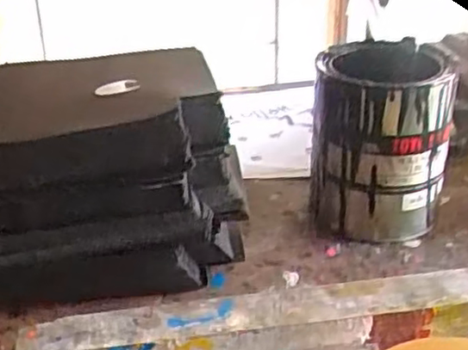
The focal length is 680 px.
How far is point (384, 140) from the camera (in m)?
0.53
